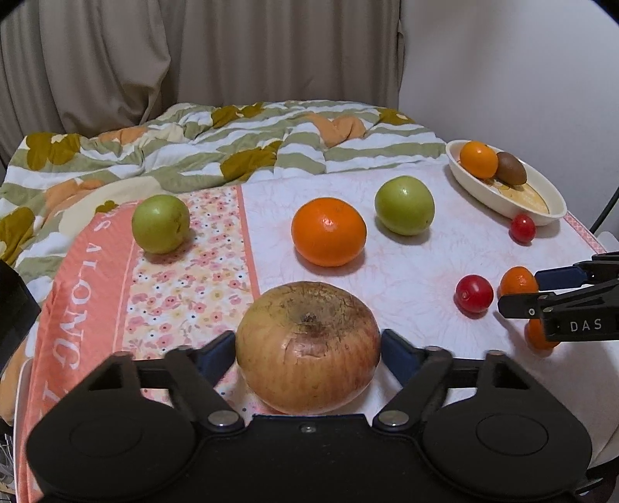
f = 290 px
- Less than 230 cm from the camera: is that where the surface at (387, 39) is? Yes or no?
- yes
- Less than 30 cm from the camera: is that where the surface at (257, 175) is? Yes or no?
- no
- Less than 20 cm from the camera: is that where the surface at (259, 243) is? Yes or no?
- no
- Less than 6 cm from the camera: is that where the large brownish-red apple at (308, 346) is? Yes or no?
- no
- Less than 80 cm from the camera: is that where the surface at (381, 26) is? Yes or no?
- no
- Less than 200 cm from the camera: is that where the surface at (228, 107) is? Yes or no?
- yes
